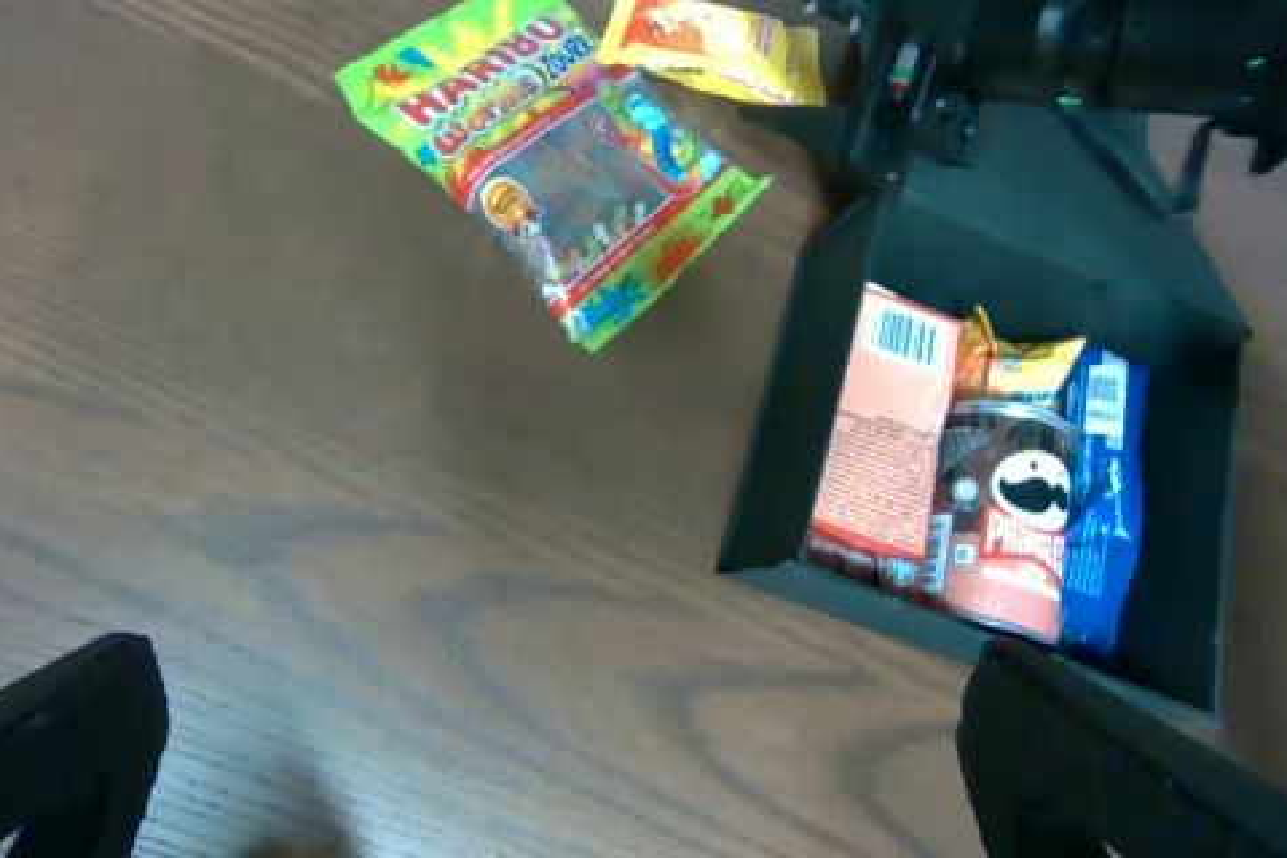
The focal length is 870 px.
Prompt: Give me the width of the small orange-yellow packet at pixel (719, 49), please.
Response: roughly 4.6 cm

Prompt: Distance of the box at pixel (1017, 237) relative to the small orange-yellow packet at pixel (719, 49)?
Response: roughly 17.7 cm

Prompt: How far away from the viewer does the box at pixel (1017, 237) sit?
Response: roughly 41.5 cm

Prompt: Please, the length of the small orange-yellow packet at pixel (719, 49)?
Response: roughly 11.8 cm

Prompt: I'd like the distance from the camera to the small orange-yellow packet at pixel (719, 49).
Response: roughly 45.8 cm

